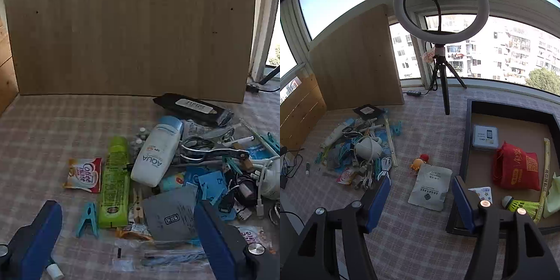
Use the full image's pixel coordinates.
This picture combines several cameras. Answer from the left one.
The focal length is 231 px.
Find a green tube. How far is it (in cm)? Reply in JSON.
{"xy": [115, 184], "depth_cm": 33.5}
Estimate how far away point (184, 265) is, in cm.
25.2
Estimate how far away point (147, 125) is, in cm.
43.6
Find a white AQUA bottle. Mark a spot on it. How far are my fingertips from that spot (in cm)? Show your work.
Where the fingertips would meet: pixel (127, 201), depth ≈ 13.1 cm
White AQUA bottle: pixel (156, 156), depth ≈ 31.2 cm
Forward = object depth − fingertip depth = 31.2 − 13.1 = 18.1 cm
Right of the fingertips ≈ 3.9 cm
Down from the fingertips ≈ -1.5 cm
Straight-line distance = √(forward² + right² + down²) = √(18.1² + 3.9² + (-1.5)²) = 18.6 cm
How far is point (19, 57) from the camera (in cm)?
49.0
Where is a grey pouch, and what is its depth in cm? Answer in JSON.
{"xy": [171, 217], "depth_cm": 28.0}
